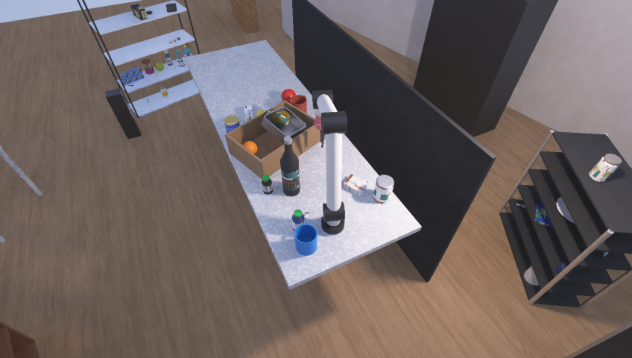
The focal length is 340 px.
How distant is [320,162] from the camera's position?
165.2 cm

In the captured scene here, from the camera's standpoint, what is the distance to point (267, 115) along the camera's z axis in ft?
5.257

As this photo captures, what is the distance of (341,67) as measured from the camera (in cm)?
206.1

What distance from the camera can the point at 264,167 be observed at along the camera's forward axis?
5.011 feet

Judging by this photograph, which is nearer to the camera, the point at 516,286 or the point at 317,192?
the point at 317,192

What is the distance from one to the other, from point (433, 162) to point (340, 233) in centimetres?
55.5

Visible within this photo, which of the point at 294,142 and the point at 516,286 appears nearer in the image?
the point at 294,142

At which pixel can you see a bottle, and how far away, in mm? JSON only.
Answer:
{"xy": [267, 184], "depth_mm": 1469}

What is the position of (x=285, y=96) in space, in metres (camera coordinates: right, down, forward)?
(-0.173, -0.460, 1.919)

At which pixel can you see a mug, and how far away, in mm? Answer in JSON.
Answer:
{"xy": [305, 236], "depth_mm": 1358}

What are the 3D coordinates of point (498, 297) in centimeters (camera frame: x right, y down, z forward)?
(102.3, 66.0, 192.2)

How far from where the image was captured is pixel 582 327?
181.3 cm

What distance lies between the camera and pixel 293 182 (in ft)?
4.730

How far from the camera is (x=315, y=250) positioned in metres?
1.320

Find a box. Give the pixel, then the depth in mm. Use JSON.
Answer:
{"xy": [355, 184], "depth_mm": 1519}

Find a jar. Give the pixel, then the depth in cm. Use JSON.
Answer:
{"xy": [279, 117], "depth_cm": 161.6}

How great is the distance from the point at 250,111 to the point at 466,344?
5.428 ft

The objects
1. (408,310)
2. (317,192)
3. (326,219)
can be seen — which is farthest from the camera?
(408,310)

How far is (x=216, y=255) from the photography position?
2.095 meters

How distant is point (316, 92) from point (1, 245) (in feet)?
7.333

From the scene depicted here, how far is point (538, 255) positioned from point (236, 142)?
175.6 cm
